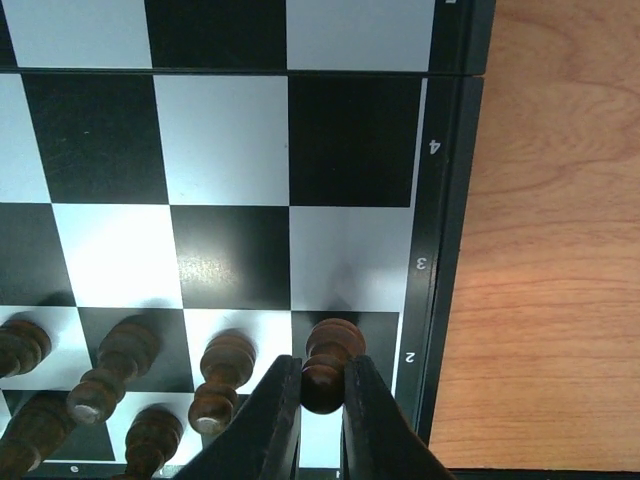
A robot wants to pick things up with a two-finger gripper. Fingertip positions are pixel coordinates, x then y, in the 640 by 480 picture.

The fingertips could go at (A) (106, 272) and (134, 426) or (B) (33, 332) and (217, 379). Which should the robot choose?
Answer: A

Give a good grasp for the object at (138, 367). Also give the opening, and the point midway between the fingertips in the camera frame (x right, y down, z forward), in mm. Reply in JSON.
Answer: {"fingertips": [[107, 315], [136, 395]], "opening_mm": 28, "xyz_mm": [-57, 34, 112]}

